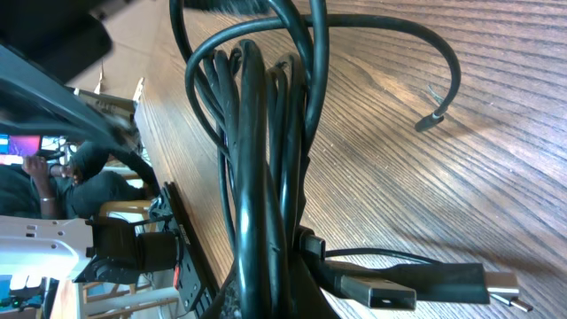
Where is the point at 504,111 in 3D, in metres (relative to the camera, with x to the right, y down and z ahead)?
(0.150, -0.032, 0.191)

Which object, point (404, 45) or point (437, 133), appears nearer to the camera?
point (437, 133)

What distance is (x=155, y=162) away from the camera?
2.288 feet

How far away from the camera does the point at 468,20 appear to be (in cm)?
21.3

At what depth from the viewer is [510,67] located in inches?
7.50

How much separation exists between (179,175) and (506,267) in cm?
53.3

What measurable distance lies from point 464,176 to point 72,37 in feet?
0.849

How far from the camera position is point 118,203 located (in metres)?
1.547

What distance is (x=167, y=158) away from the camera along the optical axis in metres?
0.639

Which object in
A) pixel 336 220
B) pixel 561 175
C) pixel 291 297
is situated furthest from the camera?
pixel 336 220

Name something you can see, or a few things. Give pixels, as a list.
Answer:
- strands (266, 133)
- USB plug (381, 292)

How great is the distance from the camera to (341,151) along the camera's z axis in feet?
0.943

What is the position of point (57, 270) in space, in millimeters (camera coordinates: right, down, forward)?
(-272, 137, 346)

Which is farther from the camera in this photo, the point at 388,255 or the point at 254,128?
the point at 388,255

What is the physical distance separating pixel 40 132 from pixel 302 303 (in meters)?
0.138

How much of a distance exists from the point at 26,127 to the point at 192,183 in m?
0.413

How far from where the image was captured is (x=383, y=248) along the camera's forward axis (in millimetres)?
245

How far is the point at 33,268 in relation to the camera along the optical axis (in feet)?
1.082
